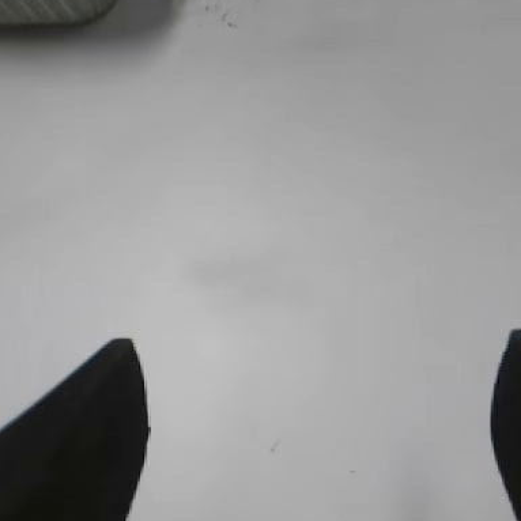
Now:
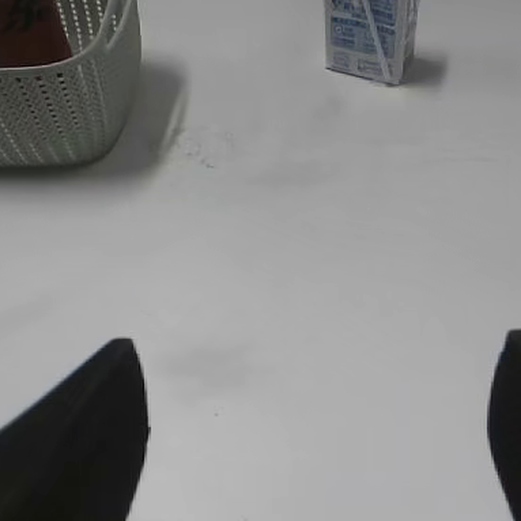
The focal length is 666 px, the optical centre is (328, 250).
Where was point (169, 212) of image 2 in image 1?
[188, 87]
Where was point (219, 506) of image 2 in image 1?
[253, 427]
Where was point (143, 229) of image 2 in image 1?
[160, 108]
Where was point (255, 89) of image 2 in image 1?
out of view
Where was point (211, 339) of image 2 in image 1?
[240, 246]
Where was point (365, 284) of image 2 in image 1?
[408, 185]
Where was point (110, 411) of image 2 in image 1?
on the gripper
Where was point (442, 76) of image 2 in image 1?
out of view
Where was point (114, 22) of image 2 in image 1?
out of view
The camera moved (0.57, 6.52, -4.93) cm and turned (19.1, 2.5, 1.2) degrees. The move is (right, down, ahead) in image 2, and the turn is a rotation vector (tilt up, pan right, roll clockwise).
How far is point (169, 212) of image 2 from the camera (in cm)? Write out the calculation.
Match in image 1: (188, 87)
Lens distortion: small
Without the rotation = (188, 87) rotated by (-19.1, -2.5, -1.2) degrees = (160, 315)
Shift in y = 315 - 212 = 103 px
Pixels from centre = 315 - 250 = 65 px
Depth = (focal length * move down - pixels from centre * move ahead) / shift = (666 * 6.52 - 65 * (-4.93)) / 103 = (4342.32 - (-320.45)) / 103 = 4662.77 / 103 = 45.3 cm
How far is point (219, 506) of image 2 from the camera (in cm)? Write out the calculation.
Match in image 1: (253, 427)
Lens distortion: small
Without the rotation = (253, 427) rotated by (-19.1, -2.5, -1.2) degrees = (215, 703)
Shift in y = 703 - 506 = 197 px
Pixels from centre = 703 - 250 = 453 px
Depth = (focal length * move down - pixels from centre * move ahead) / shift = (666 * 6.52 - 453 * (-4.93)) / 197 = (4342.32 - (-2233.29)) / 197 = 6575.61 / 197 = 33.4 cm
